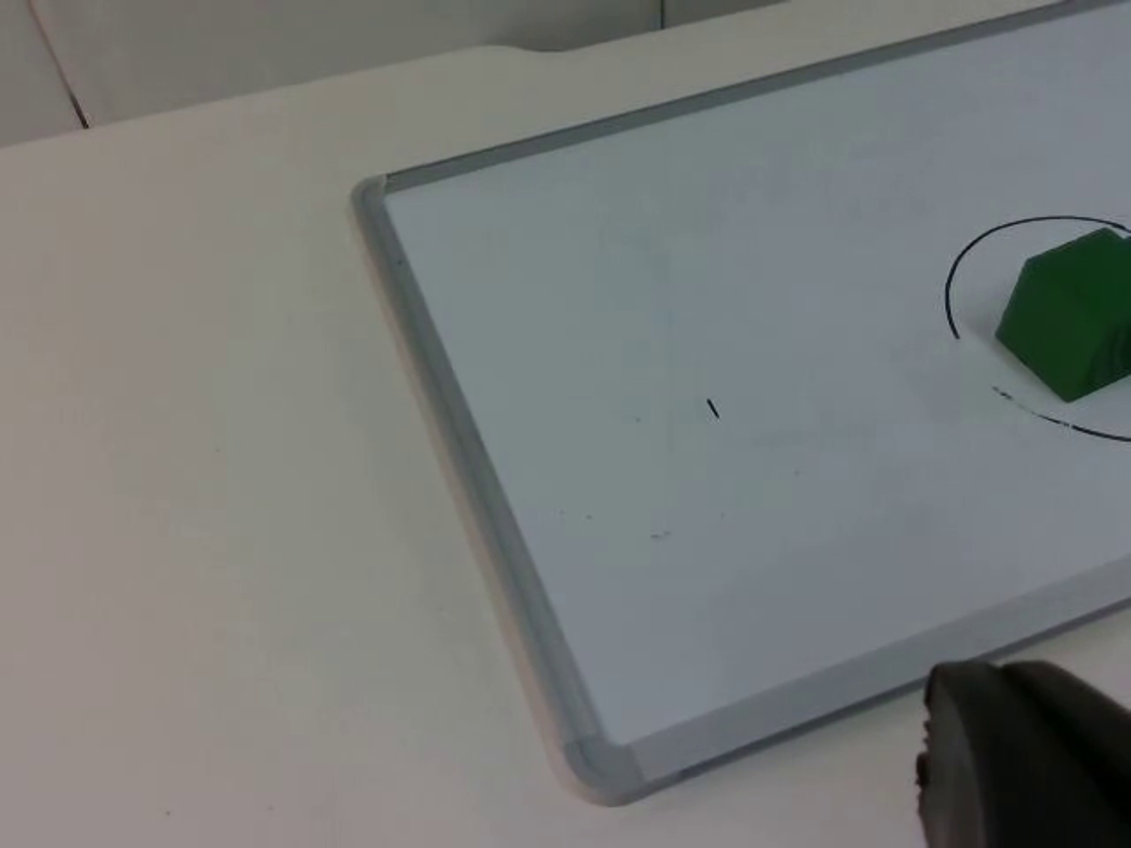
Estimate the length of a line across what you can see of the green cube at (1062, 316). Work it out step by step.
Real size ~ 7.0 cm
Opposite edges: (1062, 244), (1062, 400)
Size in pixels = 400 - 244 = 156 px
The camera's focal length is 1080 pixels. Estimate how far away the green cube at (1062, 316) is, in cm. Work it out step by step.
Distance from the camera = focal length * real size / size in pixels = 1080 * 7.0 / 156 = 48.5 cm
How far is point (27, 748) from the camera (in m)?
0.411
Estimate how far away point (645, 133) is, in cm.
65.0
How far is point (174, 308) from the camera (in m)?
0.570
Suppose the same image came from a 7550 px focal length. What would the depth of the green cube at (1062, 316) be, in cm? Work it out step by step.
Distance from the camera = focal length * real size / size in pixels = 7550 * 7.0 / 156 = 338.8 cm
